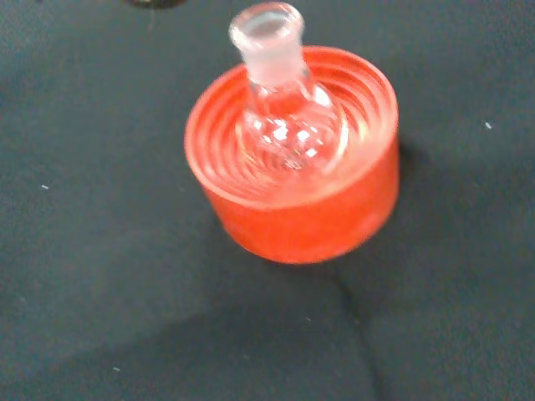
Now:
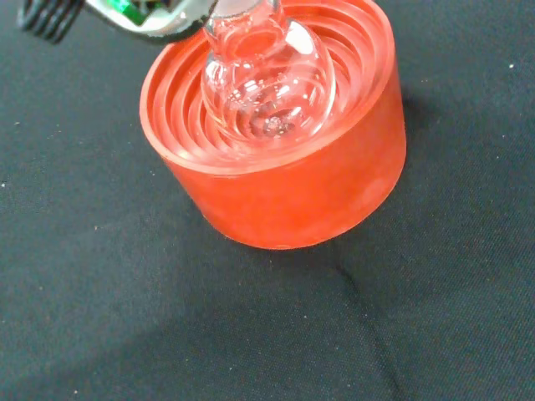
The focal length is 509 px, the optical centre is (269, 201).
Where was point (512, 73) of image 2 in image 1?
[489, 131]
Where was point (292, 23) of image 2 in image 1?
[316, 89]
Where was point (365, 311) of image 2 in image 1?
[356, 317]
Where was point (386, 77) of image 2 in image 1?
[386, 135]
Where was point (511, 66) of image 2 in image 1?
[488, 125]
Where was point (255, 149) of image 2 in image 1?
[276, 182]
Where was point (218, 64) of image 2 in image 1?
[254, 115]
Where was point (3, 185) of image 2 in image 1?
[46, 187]
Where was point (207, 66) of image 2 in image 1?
[245, 113]
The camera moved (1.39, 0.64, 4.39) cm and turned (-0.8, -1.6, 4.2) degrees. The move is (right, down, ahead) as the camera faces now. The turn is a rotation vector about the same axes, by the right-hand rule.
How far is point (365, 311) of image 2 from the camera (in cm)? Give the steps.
Match in image 1: (356, 317)
Lens distortion: small
Corrected for the turn = (356, 317) rotated by (0.8, 1.6, -4.2) degrees = (378, 303)
Disparity in x = 378 - 365 = 13 px
Pixels from centre = 378 - 269 = 109 px
Depth = (focal length * move right - pixels from centre * move ahead) / disparity = (509 * 1.39 - 109 * 4.39) / 13 = (707.51 - 478.51) / 13 = 229 / 13 = 17.6 cm
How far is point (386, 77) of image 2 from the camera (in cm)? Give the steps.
Match in image 1: (386, 135)
Lens distortion: small
Corrected for the turn = (386, 135) rotated by (0.8, 1.6, -4.2) degrees = (396, 118)
Disparity in y = 118 - 77 = 41 px
Pixels from centre = 118 - 201 = -83 px
Depth = (focal length * move down - pixels from centre * move ahead) / disparity = (509 * 0.64 - (-83) * 4.39) / 41 = (325.76 - (-364.37)) / 41 = 690.13 / 41 = 16.8 cm
